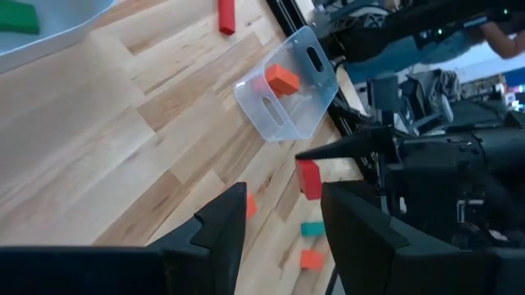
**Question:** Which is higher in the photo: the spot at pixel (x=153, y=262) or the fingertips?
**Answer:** The fingertips.

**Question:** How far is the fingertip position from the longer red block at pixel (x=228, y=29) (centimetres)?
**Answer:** Approximately 40.3 centimetres.

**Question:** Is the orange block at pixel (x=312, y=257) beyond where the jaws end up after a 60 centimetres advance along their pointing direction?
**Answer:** No.

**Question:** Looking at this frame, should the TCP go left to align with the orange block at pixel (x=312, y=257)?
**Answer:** No.

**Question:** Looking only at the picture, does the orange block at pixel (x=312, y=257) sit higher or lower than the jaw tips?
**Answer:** Lower.

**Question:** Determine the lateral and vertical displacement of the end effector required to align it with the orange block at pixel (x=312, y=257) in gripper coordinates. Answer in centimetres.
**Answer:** Right 7.8 centimetres, then down 29.6 centimetres.

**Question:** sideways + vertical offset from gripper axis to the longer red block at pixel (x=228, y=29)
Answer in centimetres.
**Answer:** Left 7.1 centimetres, then up 9.4 centimetres.

